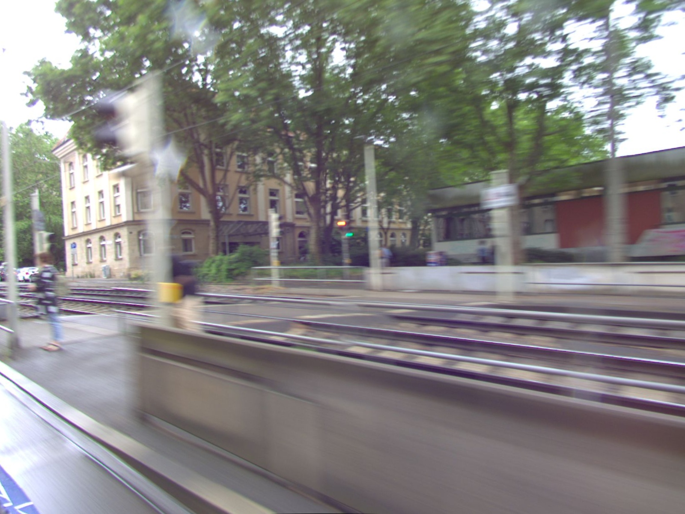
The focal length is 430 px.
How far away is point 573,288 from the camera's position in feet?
37.3

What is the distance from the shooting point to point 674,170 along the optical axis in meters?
20.3

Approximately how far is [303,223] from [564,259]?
102 ft

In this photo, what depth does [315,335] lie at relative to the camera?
9045mm

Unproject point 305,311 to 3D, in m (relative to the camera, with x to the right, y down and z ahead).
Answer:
(-1.16, 1.64, 13.25)

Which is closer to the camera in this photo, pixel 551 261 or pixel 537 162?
pixel 537 162

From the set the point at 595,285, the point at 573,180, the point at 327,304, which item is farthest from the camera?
the point at 573,180

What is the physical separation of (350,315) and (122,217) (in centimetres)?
3195

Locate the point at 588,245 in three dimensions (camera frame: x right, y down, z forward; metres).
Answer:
(13.02, -0.60, 23.12)

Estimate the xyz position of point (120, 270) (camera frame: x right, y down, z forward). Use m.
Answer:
(-19.70, 1.13, 37.09)

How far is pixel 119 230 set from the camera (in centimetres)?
3720

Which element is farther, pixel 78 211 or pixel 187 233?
pixel 78 211

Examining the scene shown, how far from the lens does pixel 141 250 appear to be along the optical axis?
36.4m

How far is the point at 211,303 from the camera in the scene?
17.6 metres

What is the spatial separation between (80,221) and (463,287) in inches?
1689

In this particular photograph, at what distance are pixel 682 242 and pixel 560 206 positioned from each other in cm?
583

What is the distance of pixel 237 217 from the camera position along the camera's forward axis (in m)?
41.9

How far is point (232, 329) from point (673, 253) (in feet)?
68.7

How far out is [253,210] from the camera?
43.4 metres

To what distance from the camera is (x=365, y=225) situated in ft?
185

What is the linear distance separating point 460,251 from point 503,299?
51.2 ft

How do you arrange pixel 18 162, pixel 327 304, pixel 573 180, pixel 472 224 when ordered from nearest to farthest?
pixel 327 304
pixel 573 180
pixel 472 224
pixel 18 162

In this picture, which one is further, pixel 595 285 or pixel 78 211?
pixel 78 211
